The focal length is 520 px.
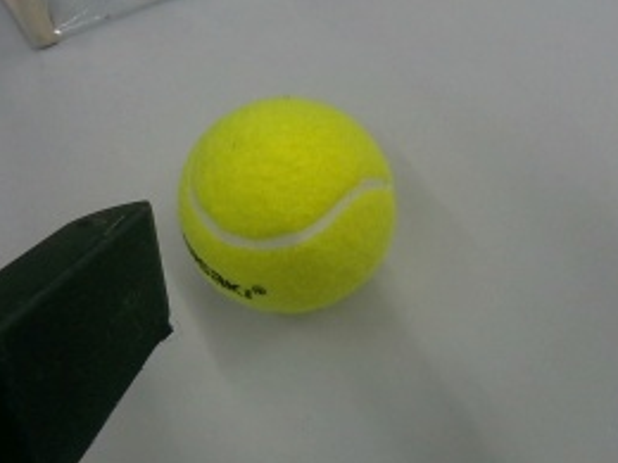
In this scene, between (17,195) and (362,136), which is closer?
(362,136)

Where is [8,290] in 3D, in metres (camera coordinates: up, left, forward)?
(-0.007, 0.036, 0.068)

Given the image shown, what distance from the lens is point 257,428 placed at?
0.164m

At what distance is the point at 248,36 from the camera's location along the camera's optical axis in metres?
0.256

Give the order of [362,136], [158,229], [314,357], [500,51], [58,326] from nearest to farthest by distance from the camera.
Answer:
[58,326], [362,136], [314,357], [158,229], [500,51]

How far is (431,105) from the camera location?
0.745 ft

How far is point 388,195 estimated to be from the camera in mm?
152

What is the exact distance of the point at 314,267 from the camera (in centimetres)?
14.1

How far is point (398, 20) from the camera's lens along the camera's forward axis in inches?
10.11

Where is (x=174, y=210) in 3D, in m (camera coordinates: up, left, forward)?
(0.008, 0.050, 0.208)

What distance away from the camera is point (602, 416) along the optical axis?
0.155 meters

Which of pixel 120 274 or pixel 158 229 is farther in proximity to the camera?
pixel 158 229

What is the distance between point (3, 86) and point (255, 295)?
174mm

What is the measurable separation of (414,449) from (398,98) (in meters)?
0.148

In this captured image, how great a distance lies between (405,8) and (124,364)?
0.238 meters

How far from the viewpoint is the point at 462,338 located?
17.3 centimetres

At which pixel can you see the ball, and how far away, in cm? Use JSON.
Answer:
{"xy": [286, 203], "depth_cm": 13.5}

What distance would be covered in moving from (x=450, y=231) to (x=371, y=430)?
7.9 cm
